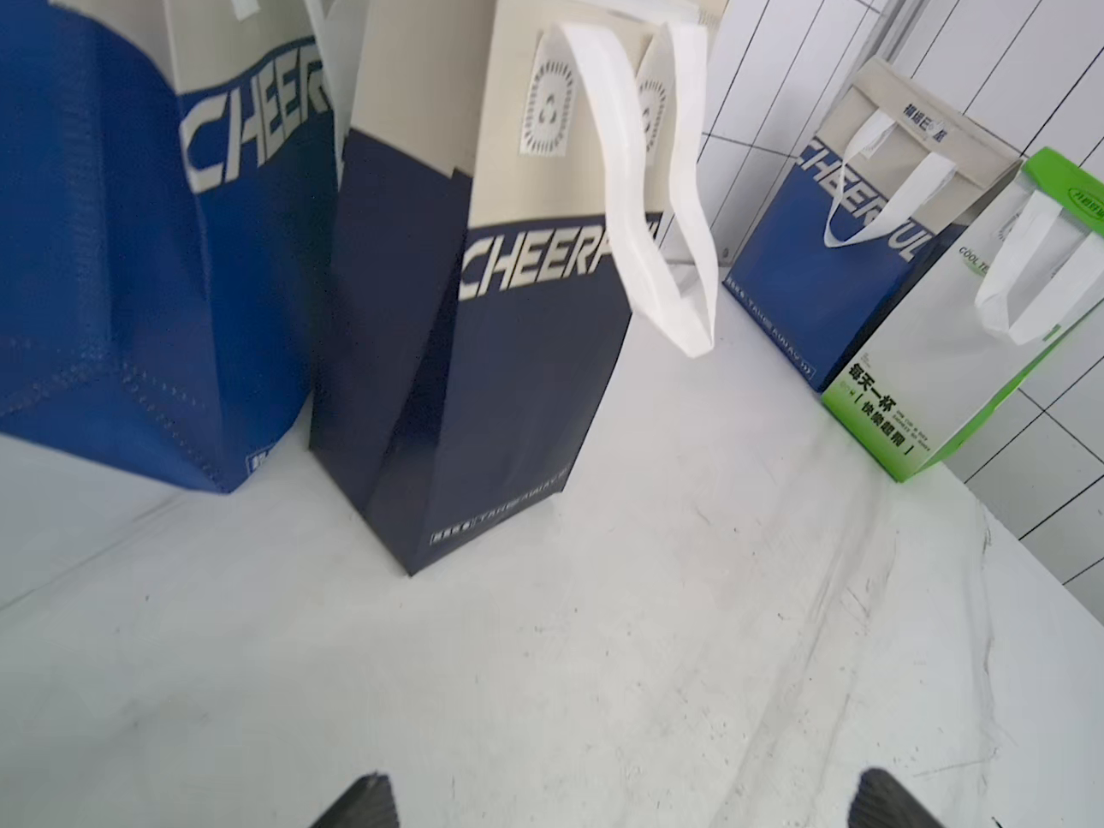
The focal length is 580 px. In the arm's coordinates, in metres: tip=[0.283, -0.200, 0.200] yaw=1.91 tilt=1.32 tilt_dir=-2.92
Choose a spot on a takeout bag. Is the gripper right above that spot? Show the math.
Takeout bag: pixel (100, 96)
Where the gripper would land: below the image
Gap right in the image ~ -0.169 m
Gap up in the image ~ 0.176 m
Image right, in the arm's axes = (cos(yaw), sin(yaw)) = (cos(1.91), sin(1.91)) = (-0.333, 0.943)
Image up, in the arm's axes = (-sin(yaw), cos(yaw)) = (-0.943, -0.333)
Move = gap right * image right + gap up * image up = -0.169 * (-0.333, 0.943) + 0.176 * (-0.943, -0.333) = (-0.110, -0.218) m
Goal = tip + move = (0.283, -0.200) + (-0.110, -0.218) = (0.173, -0.418) m
Length of the move = sqrt((-0.110)**2 + (-0.218)**2) = 0.244 m
Lined up (within 0.02 m)? 0.244 >= 0.02, so no
